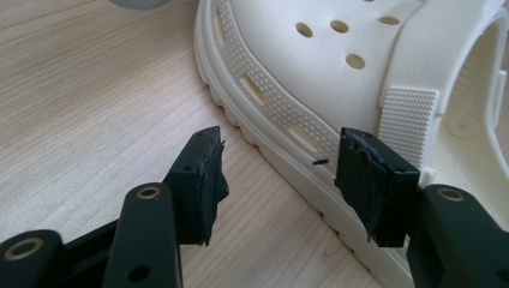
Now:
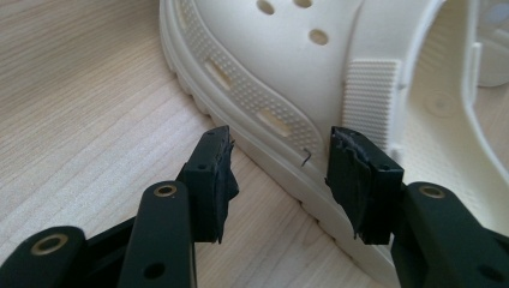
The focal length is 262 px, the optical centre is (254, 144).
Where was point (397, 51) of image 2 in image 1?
[436, 81]
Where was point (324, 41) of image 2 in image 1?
[361, 66]
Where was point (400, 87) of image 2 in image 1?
[436, 115]
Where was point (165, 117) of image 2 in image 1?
[195, 126]
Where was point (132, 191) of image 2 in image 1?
hidden
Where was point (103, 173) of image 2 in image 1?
[137, 178]
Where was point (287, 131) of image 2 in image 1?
[318, 147]
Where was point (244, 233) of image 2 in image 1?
[267, 242]
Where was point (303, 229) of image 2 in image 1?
[323, 241]
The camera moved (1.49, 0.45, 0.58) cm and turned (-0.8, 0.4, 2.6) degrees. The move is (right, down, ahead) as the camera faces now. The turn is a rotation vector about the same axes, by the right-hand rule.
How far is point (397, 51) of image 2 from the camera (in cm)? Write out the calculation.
In image 1: (436, 81)
Lens distortion: small
With the camera's turn undone = (436, 81) rotated by (0.8, -0.4, -2.6) degrees = (431, 69)
Parallax in x = 431 - 397 = 34 px
Pixels from centre = 431 - 254 = 177 px
Depth = (focal length * move right - pixels from centre * move ahead) / parallax = (262 * 1.49 - 177 * 0.58) / 34 = (390.38 - 102.66) / 34 = 287.72 / 34 = 8.5 cm
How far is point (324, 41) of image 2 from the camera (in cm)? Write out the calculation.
In image 1: (361, 66)
Lens distortion: small
With the camera's turn undone = (361, 66) rotated by (0.8, -0.4, -2.6) degrees = (356, 57)
Parallax in x = 356 - 324 = 32 px
Pixels from centre = 356 - 254 = 102 px
Depth = (focal length * move right - pixels from centre * move ahead) / parallax = (262 * 1.49 - 102 * 0.58) / 32 = (390.38 - 59.16) / 32 = 331.22 / 32 = 10.4 cm
